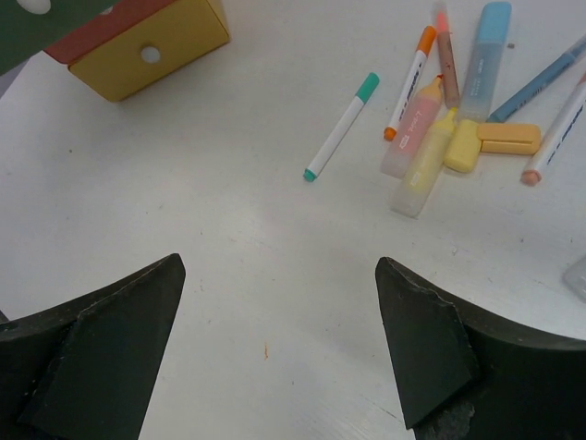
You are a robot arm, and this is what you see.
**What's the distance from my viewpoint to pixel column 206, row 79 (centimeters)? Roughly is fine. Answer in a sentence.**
Pixel column 206, row 79 sits about 44 cm away.

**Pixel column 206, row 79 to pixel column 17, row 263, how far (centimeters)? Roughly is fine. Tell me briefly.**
33 cm or so.

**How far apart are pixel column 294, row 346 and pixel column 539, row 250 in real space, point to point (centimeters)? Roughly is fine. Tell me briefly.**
Approximately 20 cm.

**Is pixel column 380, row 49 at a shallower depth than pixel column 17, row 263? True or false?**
True

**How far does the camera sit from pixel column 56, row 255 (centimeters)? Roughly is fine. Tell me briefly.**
About 43 cm from the camera.

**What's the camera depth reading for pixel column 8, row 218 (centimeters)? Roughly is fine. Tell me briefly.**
Roughly 49 cm from the viewpoint.

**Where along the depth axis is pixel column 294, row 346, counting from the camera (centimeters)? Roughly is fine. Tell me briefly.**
Somewhere near 30 cm.

